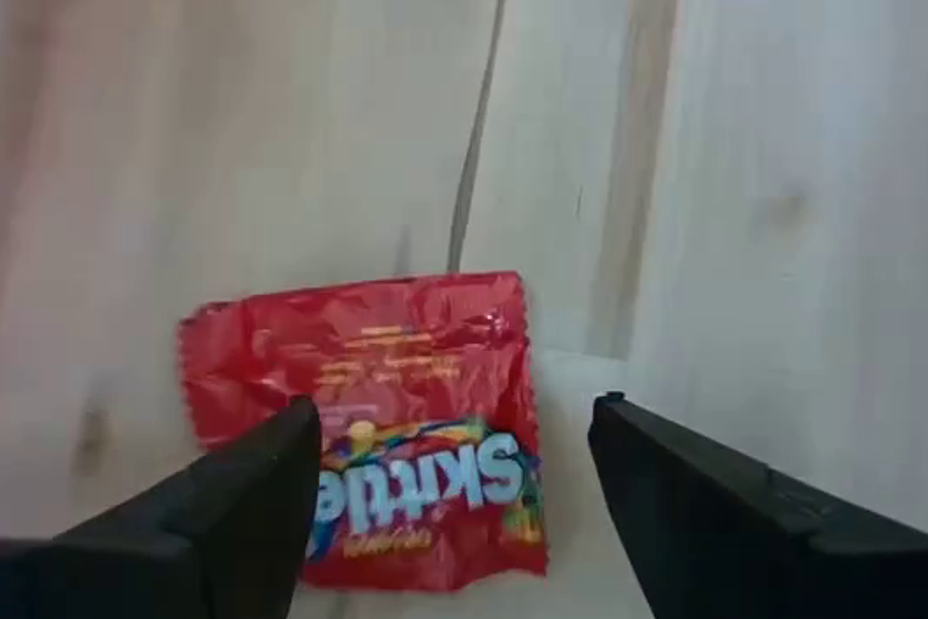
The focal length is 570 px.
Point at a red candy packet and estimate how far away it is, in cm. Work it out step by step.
Location: (400, 349)
Edge pixels: (347, 284), (377, 588)
Apparent span = sqrt((377 - 347)**2 + (588 - 284)**2) = 305 px
Physical span ~ 7.1 cm
Depth = focal length * physical span / apparent span = 570 * 7.1 / 305 = 13.3 cm
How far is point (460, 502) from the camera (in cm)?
13.0
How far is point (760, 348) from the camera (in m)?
0.137
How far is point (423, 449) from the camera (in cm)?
13.2
